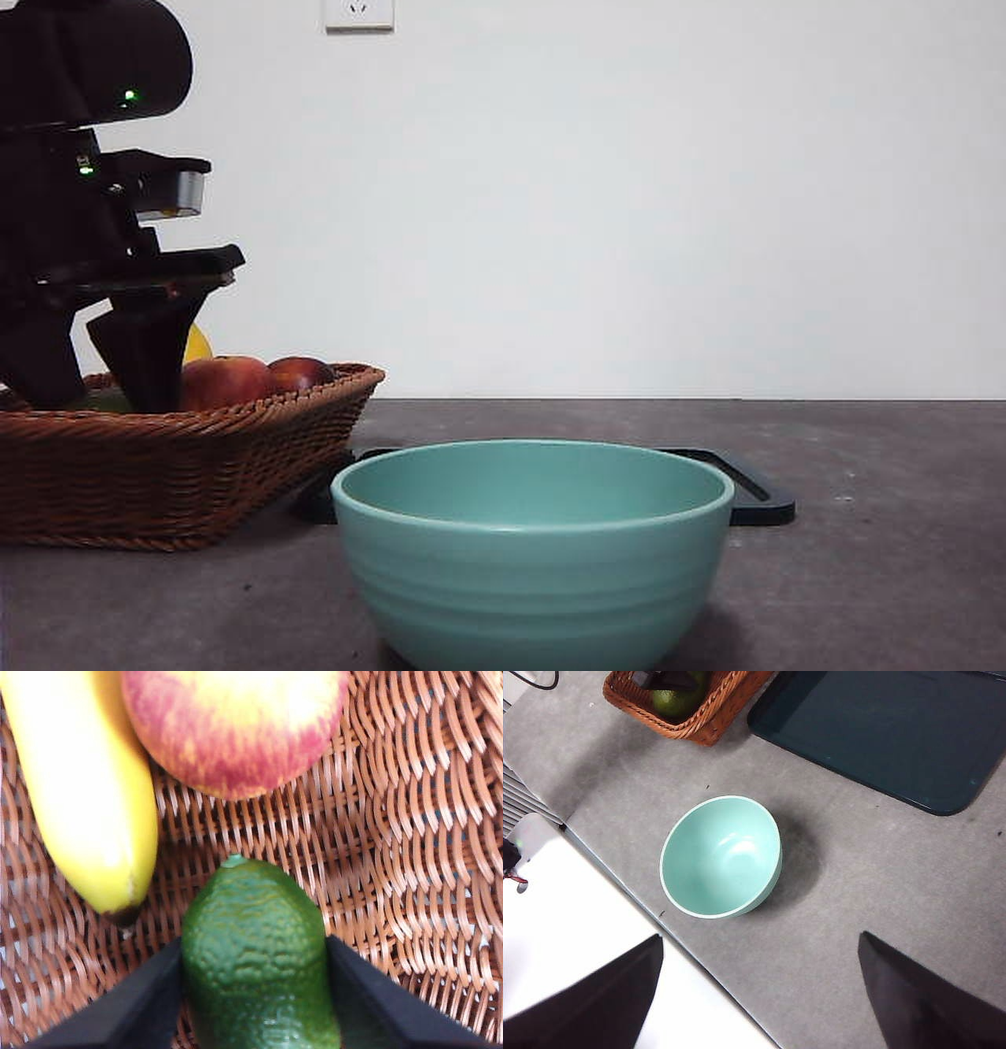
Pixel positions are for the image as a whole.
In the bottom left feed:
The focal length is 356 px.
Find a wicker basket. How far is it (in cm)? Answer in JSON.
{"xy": [409, 829], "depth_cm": 14.3}
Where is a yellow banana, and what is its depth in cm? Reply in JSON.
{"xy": [87, 789], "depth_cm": 11.5}
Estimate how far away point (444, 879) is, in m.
0.13
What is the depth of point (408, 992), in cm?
8.4
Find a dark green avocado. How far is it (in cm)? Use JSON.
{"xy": [256, 963], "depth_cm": 9.3}
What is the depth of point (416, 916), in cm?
15.0
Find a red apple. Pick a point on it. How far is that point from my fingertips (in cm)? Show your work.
Where the fingertips would meet: at (260, 946), depth ≈ 12.3 cm
Red apple: at (236, 726), depth ≈ 9.6 cm
Ahead = object depth - fingertip depth = 9.6 - 12.3 = -2.7 cm
Right of the fingertips ≈ -0.6 cm
Down from the fingertips ≈ -6.6 cm
Straight-line distance = √(ahead² + right² + down²) = √((-2.7)² + (-0.6)² + (-6.6)²) = 7.2 cm
